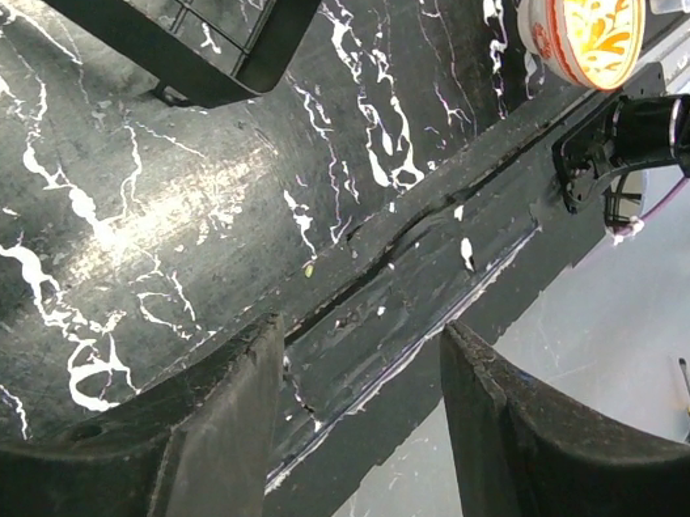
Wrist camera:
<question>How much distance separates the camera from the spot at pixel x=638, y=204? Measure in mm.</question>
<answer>~565 mm</answer>
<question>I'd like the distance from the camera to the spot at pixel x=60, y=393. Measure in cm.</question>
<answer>~26.0 cm</answer>
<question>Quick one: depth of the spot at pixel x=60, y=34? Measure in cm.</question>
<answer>~24.3 cm</answer>
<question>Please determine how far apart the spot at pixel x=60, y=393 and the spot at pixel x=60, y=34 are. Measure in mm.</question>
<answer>~157 mm</answer>
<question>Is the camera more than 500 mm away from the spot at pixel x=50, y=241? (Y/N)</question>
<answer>N</answer>
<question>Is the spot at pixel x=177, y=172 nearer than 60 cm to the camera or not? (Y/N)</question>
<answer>Y</answer>
